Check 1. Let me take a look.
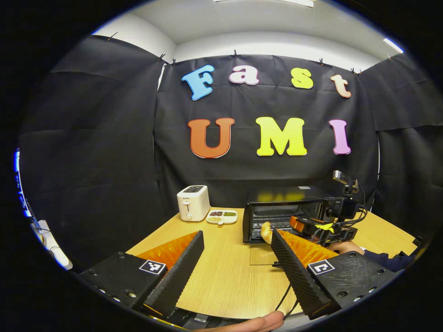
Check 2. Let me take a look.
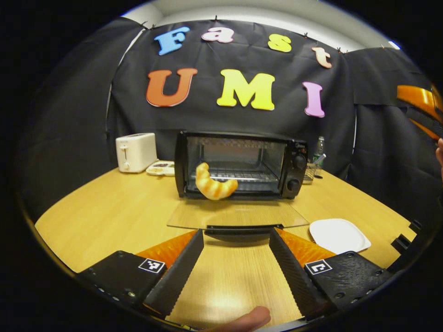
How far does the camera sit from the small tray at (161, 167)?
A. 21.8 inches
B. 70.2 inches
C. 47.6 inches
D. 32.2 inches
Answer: A.
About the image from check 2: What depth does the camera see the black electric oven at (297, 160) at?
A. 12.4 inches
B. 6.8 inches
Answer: A.
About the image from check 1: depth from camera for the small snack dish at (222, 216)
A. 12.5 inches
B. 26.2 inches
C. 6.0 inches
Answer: B.
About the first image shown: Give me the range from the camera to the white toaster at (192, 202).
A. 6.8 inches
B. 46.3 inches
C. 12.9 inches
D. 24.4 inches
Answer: D.
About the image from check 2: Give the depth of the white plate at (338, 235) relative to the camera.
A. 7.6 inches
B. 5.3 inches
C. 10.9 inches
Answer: A.
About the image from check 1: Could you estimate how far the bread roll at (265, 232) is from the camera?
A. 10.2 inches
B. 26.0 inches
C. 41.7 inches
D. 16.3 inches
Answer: D.
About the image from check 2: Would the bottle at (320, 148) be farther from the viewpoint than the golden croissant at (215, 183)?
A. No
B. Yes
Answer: B.
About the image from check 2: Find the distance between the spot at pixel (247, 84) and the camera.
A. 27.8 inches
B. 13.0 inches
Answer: A.
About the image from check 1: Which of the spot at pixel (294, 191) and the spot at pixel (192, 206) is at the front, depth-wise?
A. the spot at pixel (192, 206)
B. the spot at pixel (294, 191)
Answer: B.
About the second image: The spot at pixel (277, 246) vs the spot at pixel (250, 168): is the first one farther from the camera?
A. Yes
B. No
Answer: B.
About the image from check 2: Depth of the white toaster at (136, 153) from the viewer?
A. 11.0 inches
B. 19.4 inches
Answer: B.
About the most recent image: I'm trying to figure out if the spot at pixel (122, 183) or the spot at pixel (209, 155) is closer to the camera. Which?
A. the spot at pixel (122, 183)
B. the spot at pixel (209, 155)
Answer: A.
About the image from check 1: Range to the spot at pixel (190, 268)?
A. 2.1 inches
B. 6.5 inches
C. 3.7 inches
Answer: C.
